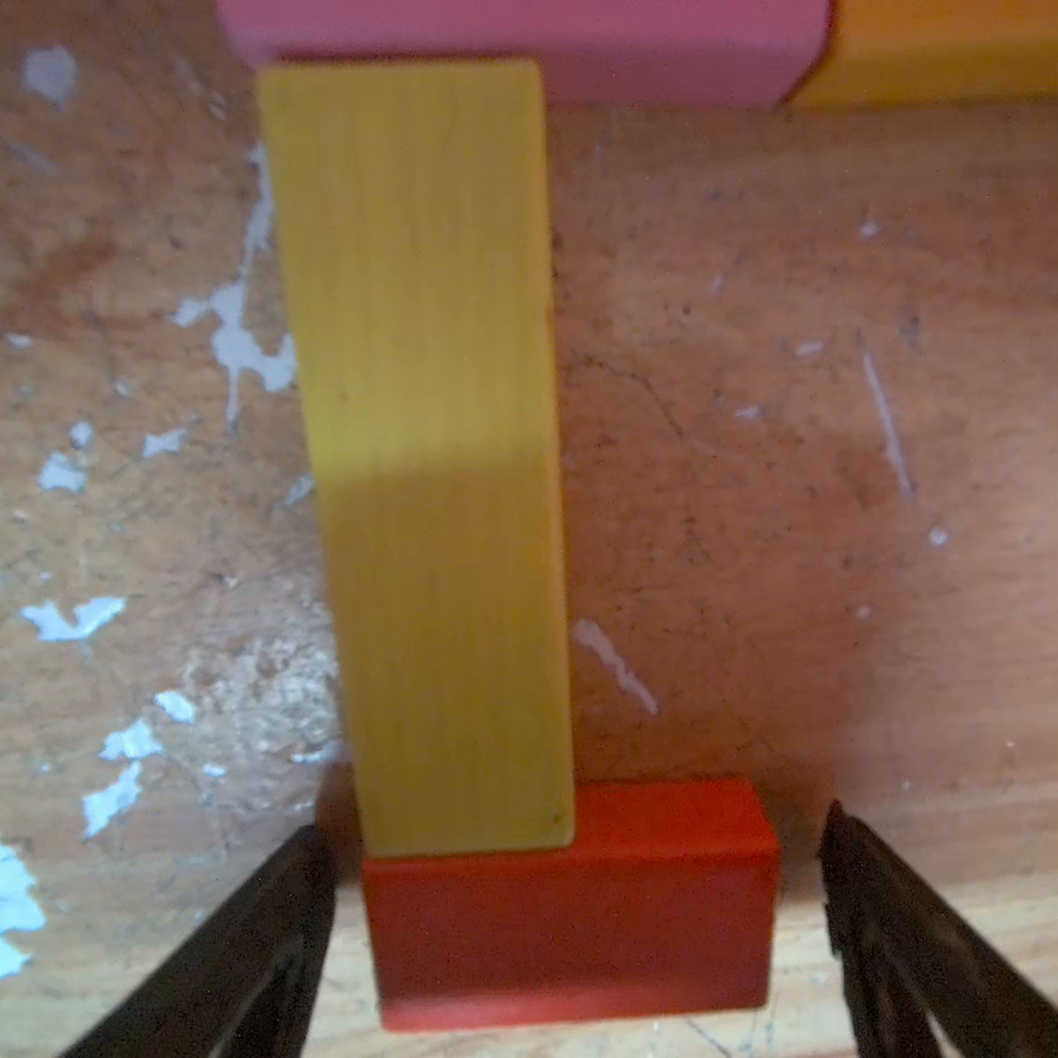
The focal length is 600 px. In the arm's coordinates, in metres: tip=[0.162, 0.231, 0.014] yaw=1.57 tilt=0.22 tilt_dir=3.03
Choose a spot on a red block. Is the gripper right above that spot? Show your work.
Red block: at (565, 908)
Going straight down, the gripper lands at: (584, 858)
Gap right in the picture ≈ -0.003 m
Gap up in the picture ≈ 0.001 m
Picture right, in the arm's axes = (cos(yaw), sin(yaw)) = (cos(1.57), sin(1.57)) = (0.001, 1.000)
Picture up, in the arm's axes = (-sin(yaw), cos(yaw)) = (-1.000, 0.001)
Move = gap right × picture right + gap up × picture up = -0.003 × (0.001, 1.000) + 0.001 × (-1.000, 0.001) = (-0.001, -0.003) m
Goal = tip + move = (0.162, 0.231) + (-0.001, -0.003) = (0.161, 0.228) m
Distance to move = √((-0.001)² + (-0.003)²) = 0.003 m
Lined up (within 0.02 m)? 0.003 < 0.02, so yes
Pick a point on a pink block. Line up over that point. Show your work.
Pink block: at (530, 36)
Going straight down, the gripper lands at: (584, 858)
Gap right in the picture ≈ -0.007 m
Gap up in the picture ≈ 0.102 m
Picture right, in the arm's axes = (cos(yaw), sin(yaw)) = (cos(1.57), sin(1.57)) = (0.001, 1.000)
Picture up, in the arm's axes = (-sin(yaw), cos(yaw)) = (-1.000, 0.001)
Move = gap right × picture right + gap up × picture up = -0.007 × (0.001, 1.000) + 0.102 × (-1.000, 0.001) = (-0.102, -0.007) m
Goal = tip + move = (0.162, 0.231) + (-0.102, -0.007) = (0.060, 0.224) m
Distance to move = √((-0.102)² + (-0.007)²) = 0.102 m
Lined up before moving (within 0.02 m)? 0.102 ≥ 0.02, so no
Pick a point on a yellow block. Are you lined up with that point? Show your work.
Yellow block: at (428, 458)
Going straight down, the gripper lands at: (584, 858)
Gap right in the picture ≈ -0.020 m
Gap up in the picture ≈ 0.062 m
Picture right, in the arm's axes = (cos(yaw), sin(yaw)) = (cos(1.57), sin(1.57)) = (0.001, 1.000)
Picture up, in the arm's axes = (-sin(yaw), cos(yaw)) = (-1.000, 0.001)
Move = gap right × picture right + gap up × picture up = -0.020 × (0.001, 1.000) + 0.062 × (-1.000, 0.001) = (-0.062, -0.020) m
Goal = tip + move = (0.162, 0.231) + (-0.062, -0.020) = (0.100, 0.211) m
Distance to move = √((-0.062)² + (-0.020)²) = 0.065 m
Lined up (within 0.02 m)? 0.065 ≥ 0.02, so no
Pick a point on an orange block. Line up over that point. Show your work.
Orange block: at (1014, 45)
Going straight down, the gripper lands at: (584, 858)
Gap right in the picture ≈ 0.045 m
Gap up in the picture ≈ 0.104 m
Picture right, in the arm's axes = (cos(yaw), sin(yaw)) = (cos(1.57), sin(1.57)) = (0.001, 1.000)
Picture up, in the arm's axes = (-sin(yaw), cos(yaw)) = (-1.000, 0.001)
Move = gap right × picture right + gap up × picture up = 0.045 × (0.001, 1.000) + 0.104 × (-1.000, 0.001) = (-0.104, 0.045) m
Goal = tip + move = (0.162, 0.231) + (-0.104, 0.045) = (0.058, 0.276) m
Distance to move = √((-0.104)² + 0.045²) = 0.113 m
Lined up before moving (within 0.02 m)? 0.113 ≥ 0.02, so no
